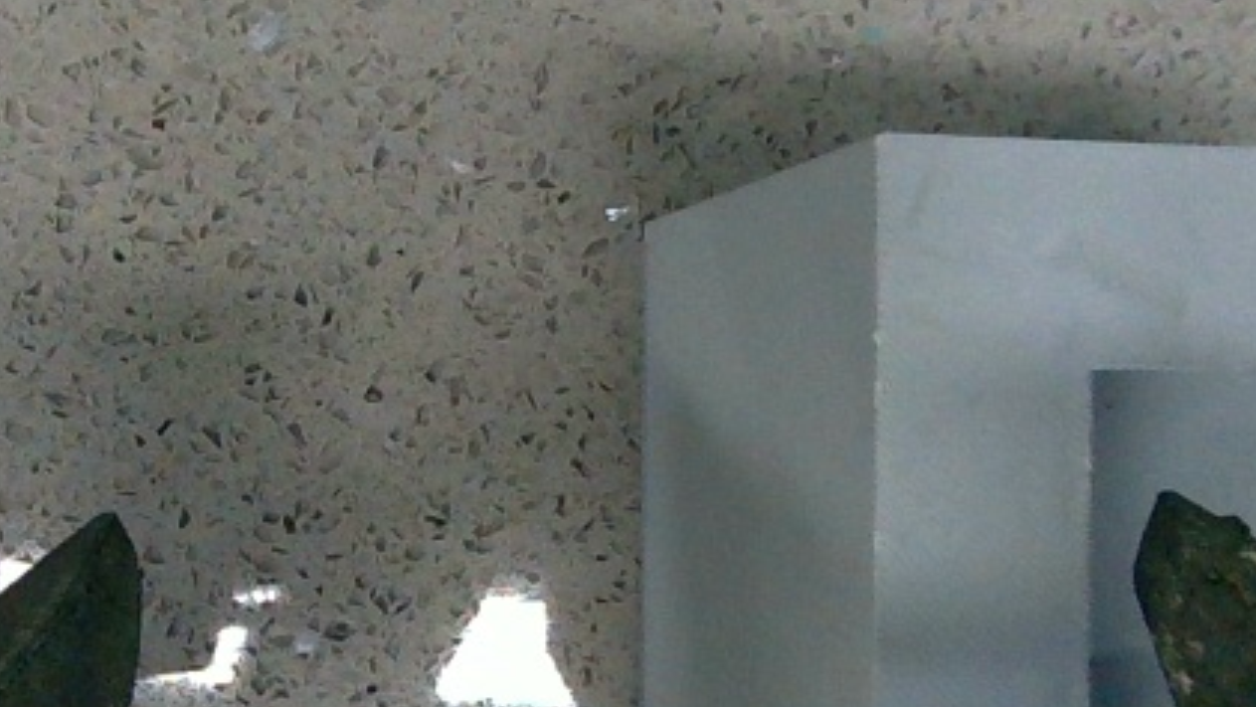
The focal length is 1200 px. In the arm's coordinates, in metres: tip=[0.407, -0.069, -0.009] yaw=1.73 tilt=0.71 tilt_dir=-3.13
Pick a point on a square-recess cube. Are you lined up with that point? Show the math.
Square-recess cube: pixel (938, 359)
Going straight down, the gripper lands at: (503, 543)
Offset right in the image ≈ 0.025 m
Offset up in the image ≈ 0.016 m
Image right, in the arm's axes = (cos(yaw), sin(yaw)) = (cos(1.73), sin(1.73)) = (-0.159, 0.987)
Image up, in the arm's axes = (-sin(yaw), cos(yaw)) = (-0.987, -0.159)
Move = offset right × image right + offset up × image up = 0.025 × (-0.159, 0.987) + 0.016 × (-0.987, -0.159) = (-0.020, 0.022) m
Goal = tip + move = (0.407, -0.069) + (-0.020, 0.022) = (0.387, -0.047) m
Length of the move = √((-0.020)² + 0.022²) = 0.030 m
Lined up (within 0.02 m)? 0.030 ≥ 0.02, so no
